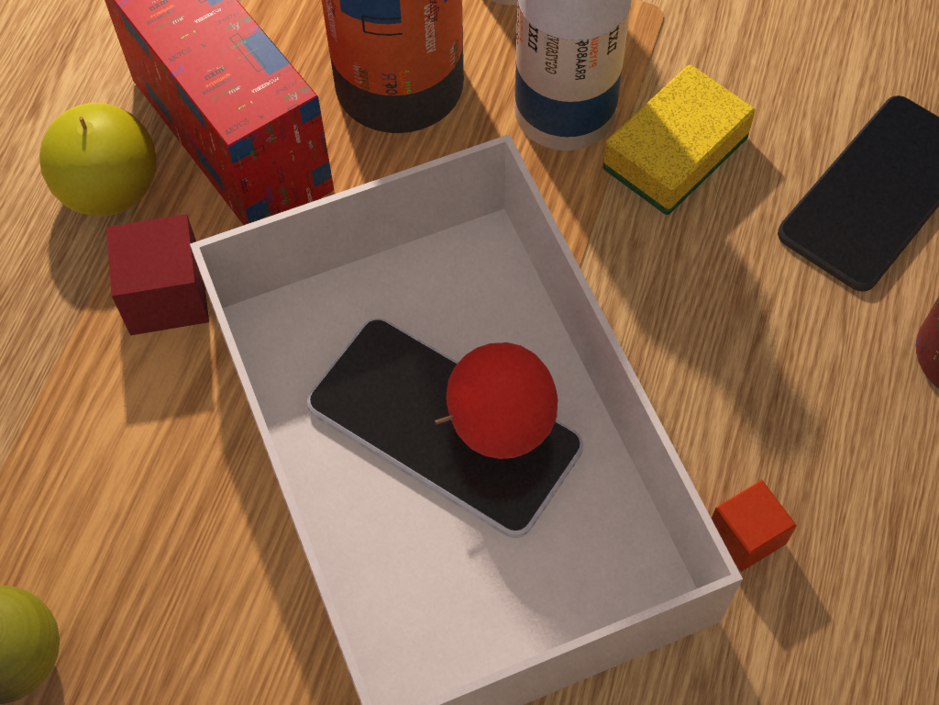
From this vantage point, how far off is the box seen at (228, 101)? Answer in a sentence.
The box seen at (228, 101) has a depth from the camera of 81.6 centimeters.

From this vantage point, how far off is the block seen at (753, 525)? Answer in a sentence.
The block seen at (753, 525) has a depth from the camera of 76.3 centimeters.

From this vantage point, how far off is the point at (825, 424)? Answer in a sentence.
The point at (825, 424) has a depth from the camera of 82.6 centimeters.

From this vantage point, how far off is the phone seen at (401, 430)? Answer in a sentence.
The phone seen at (401, 430) has a depth from the camera of 81.3 centimeters.

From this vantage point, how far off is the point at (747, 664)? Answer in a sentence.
The point at (747, 664) has a depth from the camera of 76.0 centimeters.

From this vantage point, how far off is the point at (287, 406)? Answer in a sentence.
The point at (287, 406) has a depth from the camera of 83.0 centimeters.

